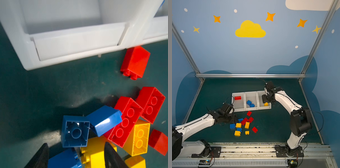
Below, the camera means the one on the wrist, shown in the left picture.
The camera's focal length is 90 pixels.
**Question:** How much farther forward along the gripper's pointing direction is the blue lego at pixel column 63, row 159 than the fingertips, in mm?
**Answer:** 11 millimeters

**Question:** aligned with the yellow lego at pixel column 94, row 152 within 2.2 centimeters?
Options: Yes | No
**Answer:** No

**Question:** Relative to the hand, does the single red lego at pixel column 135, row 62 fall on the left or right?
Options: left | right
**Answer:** right

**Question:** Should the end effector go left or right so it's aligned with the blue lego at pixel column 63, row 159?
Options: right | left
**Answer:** left

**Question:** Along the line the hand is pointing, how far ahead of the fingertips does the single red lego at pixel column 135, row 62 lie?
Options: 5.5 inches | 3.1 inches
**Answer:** 3.1 inches

